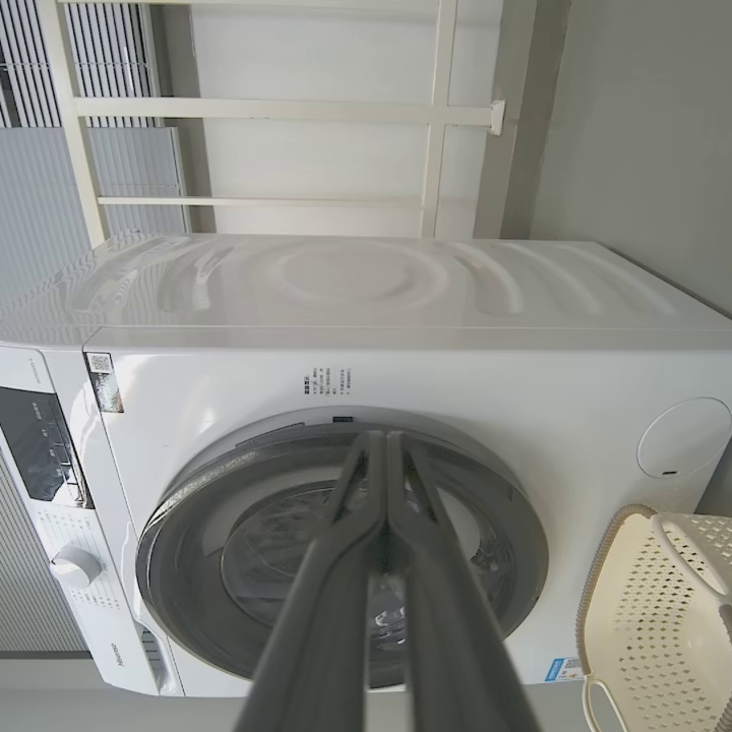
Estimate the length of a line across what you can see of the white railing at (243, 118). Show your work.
Physical size ≈ 94.9 cm
Endpoints: (61, 123), (503, 111)
Size in pixels = √((503 − 61)² + (123 − 111)²) = 442 px
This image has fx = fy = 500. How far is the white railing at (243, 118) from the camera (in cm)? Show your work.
Distance from the camera = focal length × physical size / size in pixels = 500 × 94.9 / 442 = 107.4 cm
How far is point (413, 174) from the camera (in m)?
1.19
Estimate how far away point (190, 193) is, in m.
1.21
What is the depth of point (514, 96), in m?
1.07
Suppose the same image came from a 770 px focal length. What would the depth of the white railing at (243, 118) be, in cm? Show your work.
Distance from the camera = focal length × physical size / size in pixels = 770 × 94.9 / 442 = 165.3 cm
